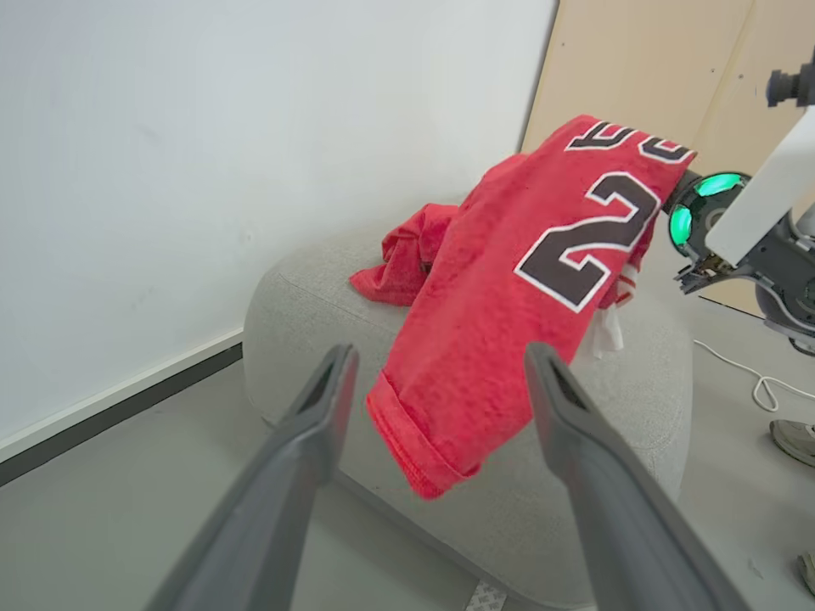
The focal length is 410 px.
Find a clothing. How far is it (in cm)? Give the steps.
Position in the image: (481, 297)
Opposite edges: (374, 425), (630, 128)
Apparent size = √((630 − 374)² + (425 − 128)²) = 392 px
Real size ≈ 24.1 cm
Depth = focal length × real size / apparent size = 410 × 24.1 / 392 = 25.2 cm
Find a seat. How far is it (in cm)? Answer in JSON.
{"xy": [287, 313], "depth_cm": 51.0}
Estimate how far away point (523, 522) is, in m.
0.420
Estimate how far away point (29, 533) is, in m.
0.505
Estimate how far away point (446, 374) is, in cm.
25.3
